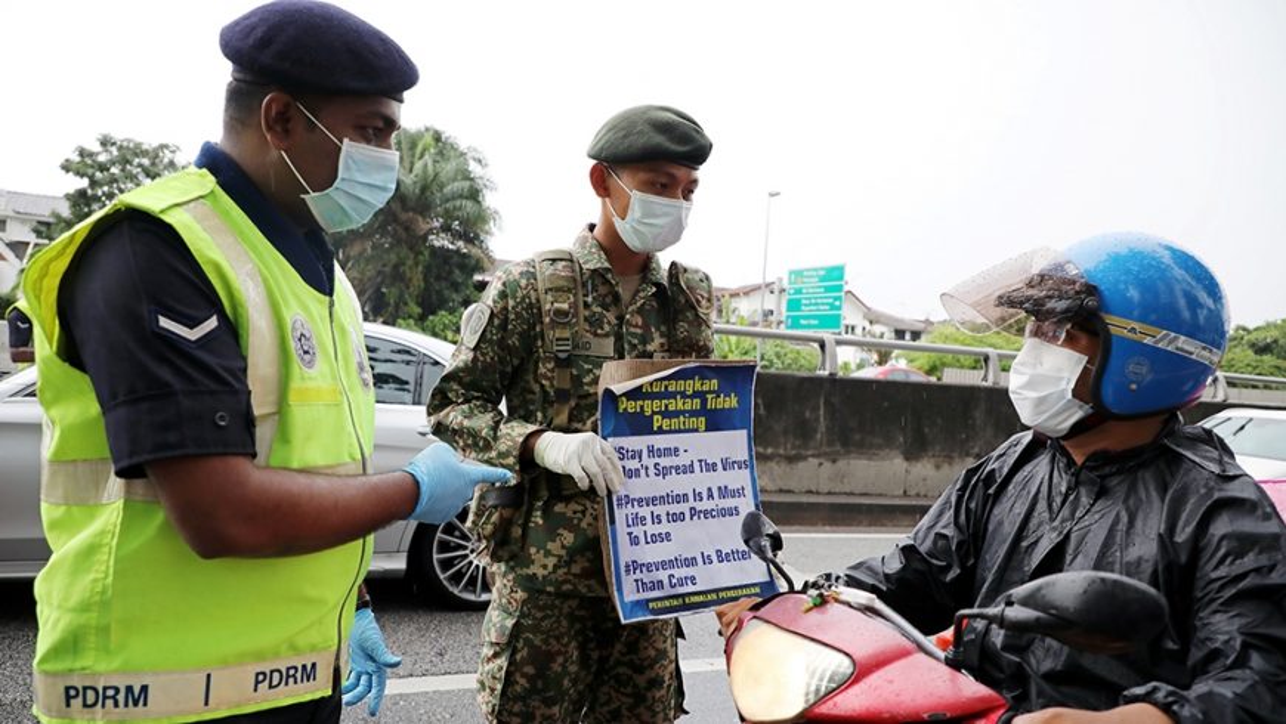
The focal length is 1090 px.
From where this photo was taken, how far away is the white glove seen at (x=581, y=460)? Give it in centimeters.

180 centimeters

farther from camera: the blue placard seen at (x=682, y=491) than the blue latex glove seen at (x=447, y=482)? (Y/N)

Y

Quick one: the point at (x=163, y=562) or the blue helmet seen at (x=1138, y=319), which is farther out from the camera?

the blue helmet seen at (x=1138, y=319)

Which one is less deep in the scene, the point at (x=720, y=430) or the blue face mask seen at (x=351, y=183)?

the blue face mask seen at (x=351, y=183)

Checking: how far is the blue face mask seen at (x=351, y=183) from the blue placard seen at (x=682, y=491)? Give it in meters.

0.76 meters

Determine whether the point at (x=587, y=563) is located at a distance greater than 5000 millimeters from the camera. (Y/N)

N

